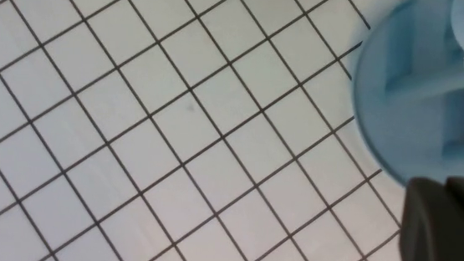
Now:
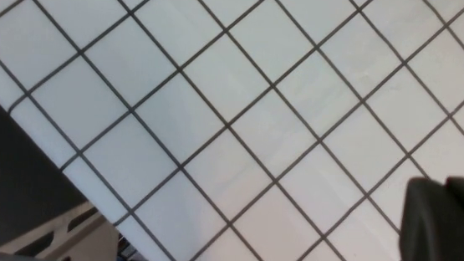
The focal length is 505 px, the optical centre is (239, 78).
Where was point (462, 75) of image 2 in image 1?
out of view
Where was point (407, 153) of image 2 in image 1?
out of view
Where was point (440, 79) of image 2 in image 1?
out of view
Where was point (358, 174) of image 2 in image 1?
out of view
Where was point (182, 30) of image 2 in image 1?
[136, 242]
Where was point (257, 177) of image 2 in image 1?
out of view
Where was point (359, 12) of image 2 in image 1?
[289, 238]
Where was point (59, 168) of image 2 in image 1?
out of view
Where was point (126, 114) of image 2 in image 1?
out of view
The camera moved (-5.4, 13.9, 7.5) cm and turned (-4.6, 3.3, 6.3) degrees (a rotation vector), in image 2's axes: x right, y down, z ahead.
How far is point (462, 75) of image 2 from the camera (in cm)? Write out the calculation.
Same point in image 1: out of view, so can't triangulate
Depth by eye ~ 35.8 cm
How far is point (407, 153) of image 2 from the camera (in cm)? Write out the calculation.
Same point in image 1: out of view, so can't triangulate
Depth by eye ~ 34.9 cm
